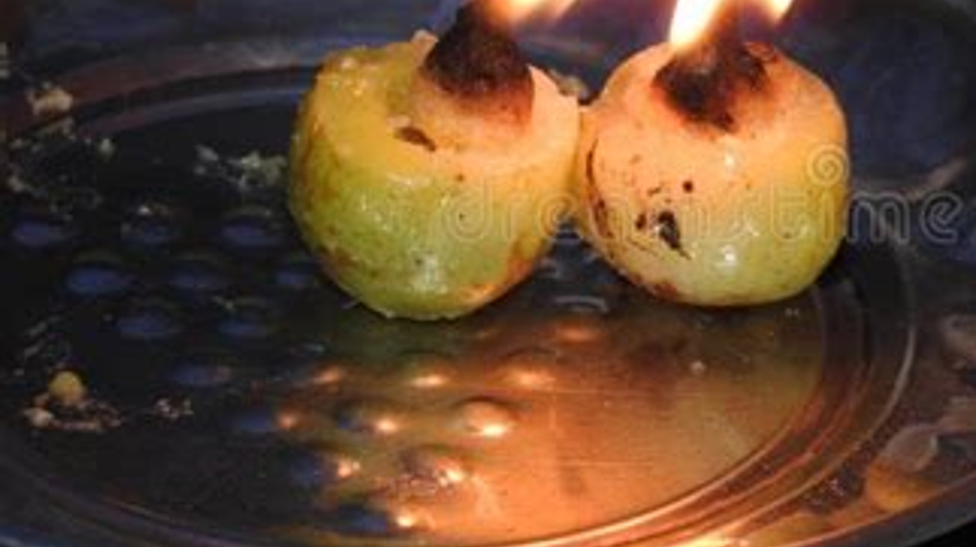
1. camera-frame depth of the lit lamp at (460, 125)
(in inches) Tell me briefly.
Roughly 18.4 inches.
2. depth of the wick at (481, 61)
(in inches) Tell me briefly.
Roughly 18.2 inches.
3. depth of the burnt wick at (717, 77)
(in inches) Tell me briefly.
Roughly 18.5 inches.
